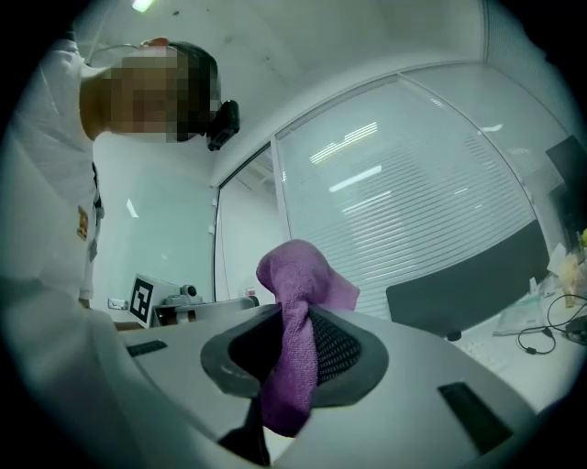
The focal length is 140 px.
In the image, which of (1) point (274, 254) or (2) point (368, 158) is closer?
(1) point (274, 254)

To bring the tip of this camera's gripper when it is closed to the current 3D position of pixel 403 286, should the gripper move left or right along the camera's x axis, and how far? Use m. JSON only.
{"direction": "right", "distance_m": 0.381}

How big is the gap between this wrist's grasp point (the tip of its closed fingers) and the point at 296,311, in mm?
15

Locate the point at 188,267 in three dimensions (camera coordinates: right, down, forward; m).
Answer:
(-0.916, 0.279, 1.012)

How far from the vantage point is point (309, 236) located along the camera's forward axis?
0.720 metres

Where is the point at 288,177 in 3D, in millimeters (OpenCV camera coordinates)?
(-42, -408, 919)

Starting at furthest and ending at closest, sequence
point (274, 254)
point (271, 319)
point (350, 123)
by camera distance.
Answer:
point (350, 123) → point (274, 254) → point (271, 319)

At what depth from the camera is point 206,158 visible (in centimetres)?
168.8

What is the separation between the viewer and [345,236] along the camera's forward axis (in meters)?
0.618

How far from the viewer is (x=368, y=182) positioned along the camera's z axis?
61.2 centimetres

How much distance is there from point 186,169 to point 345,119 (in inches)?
70.50

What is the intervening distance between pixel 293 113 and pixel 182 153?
149.7cm

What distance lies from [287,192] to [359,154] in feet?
1.628

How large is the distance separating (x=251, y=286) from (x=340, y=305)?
1.699m

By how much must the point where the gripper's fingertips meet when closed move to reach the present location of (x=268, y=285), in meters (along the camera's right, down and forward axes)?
(-0.019, -0.003, 0.026)

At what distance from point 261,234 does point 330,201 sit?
3.917ft

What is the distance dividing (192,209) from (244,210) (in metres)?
0.742

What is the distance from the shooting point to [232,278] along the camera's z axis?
1.639 meters

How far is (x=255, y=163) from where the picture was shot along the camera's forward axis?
1.371 meters

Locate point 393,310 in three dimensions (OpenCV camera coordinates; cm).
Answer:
(34.6, 26.5, 39.1)

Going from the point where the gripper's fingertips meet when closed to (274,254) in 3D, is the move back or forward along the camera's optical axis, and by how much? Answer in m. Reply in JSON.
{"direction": "forward", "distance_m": 0.025}

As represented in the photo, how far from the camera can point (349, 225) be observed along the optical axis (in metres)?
0.617

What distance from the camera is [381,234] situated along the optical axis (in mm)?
533

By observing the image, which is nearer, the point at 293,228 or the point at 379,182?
the point at 379,182

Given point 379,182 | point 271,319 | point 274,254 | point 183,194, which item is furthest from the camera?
point 183,194

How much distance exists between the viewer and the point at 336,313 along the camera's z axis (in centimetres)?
8.0

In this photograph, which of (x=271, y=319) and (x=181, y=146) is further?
(x=181, y=146)
